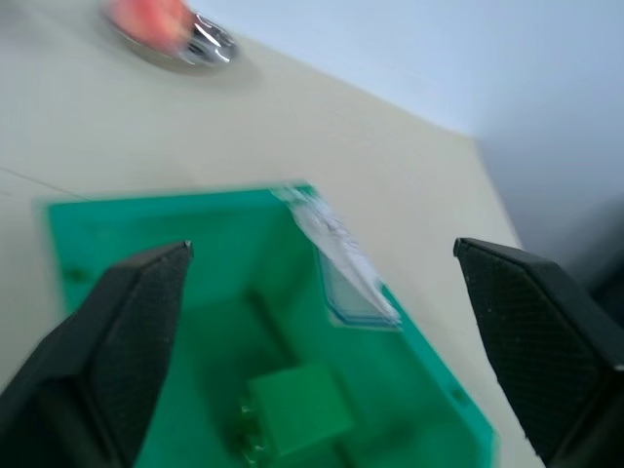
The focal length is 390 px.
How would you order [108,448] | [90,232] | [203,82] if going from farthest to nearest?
1. [203,82]
2. [90,232]
3. [108,448]

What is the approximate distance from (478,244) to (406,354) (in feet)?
0.359

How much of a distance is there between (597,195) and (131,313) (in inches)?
39.14

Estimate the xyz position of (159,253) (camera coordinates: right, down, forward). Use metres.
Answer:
(-0.033, 0.004, 0.086)

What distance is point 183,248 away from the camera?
0.098 meters

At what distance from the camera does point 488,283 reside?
0.282 ft

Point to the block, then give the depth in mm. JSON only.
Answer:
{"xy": [297, 410], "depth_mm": 186}

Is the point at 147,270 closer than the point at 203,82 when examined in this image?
Yes

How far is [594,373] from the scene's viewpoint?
0.189 ft

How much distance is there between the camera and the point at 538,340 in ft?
0.223

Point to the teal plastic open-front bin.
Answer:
[145, 234]

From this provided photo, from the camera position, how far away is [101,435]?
61 millimetres

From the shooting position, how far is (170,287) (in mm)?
86

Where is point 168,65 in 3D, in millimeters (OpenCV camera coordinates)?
(-154, -188, 426)

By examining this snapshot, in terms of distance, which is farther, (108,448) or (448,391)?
(448,391)

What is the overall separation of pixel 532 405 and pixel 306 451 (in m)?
0.145

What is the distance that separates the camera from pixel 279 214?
7.87 inches

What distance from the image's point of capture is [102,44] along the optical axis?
0.418 metres

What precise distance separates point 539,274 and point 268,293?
0.195 meters
